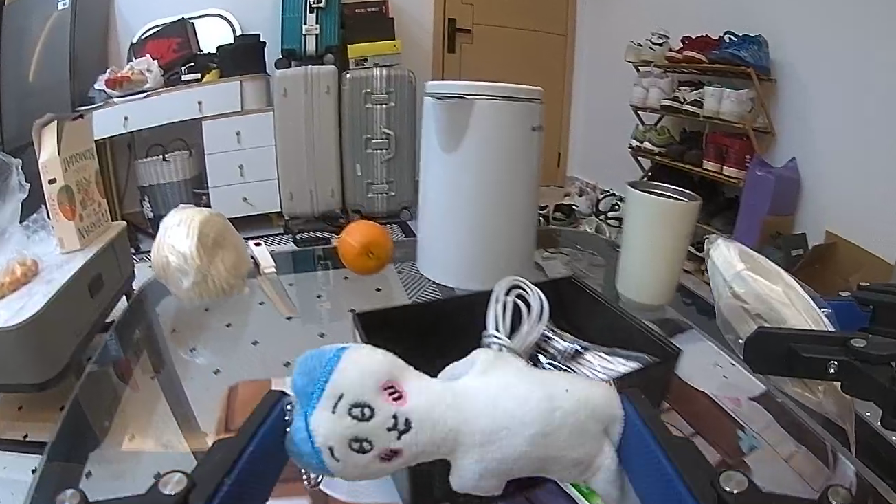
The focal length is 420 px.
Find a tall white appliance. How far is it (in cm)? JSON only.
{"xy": [482, 131], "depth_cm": 39.9}
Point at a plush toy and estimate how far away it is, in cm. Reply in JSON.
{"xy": [367, 417], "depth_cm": 9.3}
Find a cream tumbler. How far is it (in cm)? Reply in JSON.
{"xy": [657, 215], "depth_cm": 37.8}
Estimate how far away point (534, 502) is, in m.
0.217
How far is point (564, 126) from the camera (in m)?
2.619
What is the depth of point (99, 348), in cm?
31.1
